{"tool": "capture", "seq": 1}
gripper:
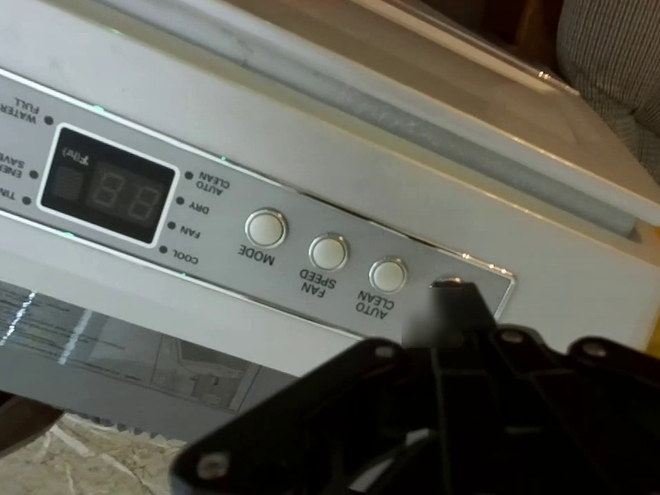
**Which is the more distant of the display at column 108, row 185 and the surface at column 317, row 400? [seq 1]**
The display at column 108, row 185.

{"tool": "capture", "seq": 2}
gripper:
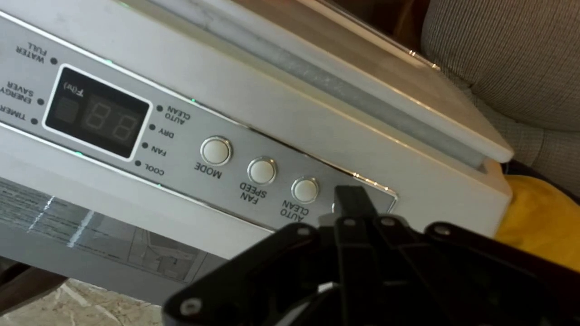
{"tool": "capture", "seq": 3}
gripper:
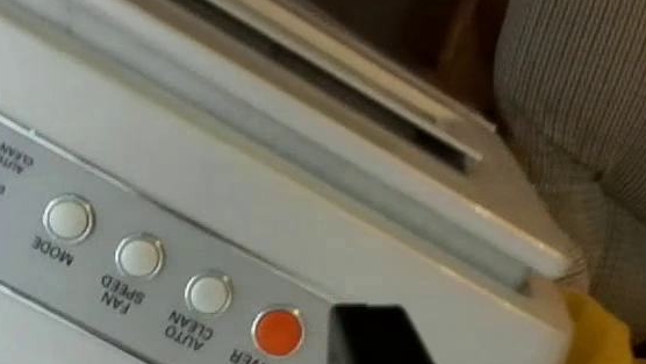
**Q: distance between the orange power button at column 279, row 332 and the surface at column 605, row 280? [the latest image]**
19.2 in.

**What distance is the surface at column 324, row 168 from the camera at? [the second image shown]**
6.9 in.

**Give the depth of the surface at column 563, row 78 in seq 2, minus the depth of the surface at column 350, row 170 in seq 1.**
12.5 in.

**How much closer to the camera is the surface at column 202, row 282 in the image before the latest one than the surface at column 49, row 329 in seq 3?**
6.8 in.

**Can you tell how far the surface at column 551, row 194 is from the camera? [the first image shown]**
7.9 in.

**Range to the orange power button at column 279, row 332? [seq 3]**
11.0 in.

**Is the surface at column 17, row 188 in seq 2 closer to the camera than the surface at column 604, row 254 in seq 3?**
Yes.

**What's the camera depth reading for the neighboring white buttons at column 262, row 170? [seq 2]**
6.8 in.

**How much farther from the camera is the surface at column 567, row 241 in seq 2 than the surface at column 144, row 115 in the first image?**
5.5 in.

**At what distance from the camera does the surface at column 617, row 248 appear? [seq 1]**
7.9 in.

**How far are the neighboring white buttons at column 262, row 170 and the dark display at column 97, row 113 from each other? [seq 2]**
3.3 in.

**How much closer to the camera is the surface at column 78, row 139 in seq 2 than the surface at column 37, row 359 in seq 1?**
4.2 in.

